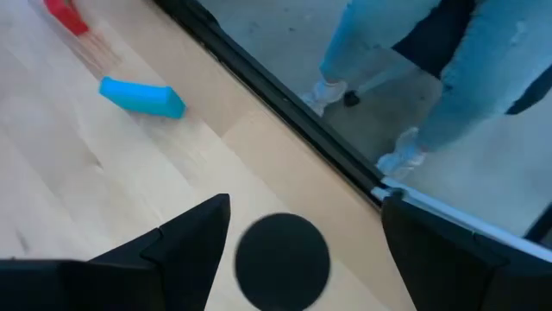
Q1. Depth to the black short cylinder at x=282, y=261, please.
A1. 13.0cm.

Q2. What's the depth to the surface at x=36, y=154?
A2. 25.8cm.

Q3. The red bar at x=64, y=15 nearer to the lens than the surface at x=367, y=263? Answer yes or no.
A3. No.

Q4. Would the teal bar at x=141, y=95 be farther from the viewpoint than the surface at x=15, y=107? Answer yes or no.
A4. No.

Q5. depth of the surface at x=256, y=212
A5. 23.4cm.

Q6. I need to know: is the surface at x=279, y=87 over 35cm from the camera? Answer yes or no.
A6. No.

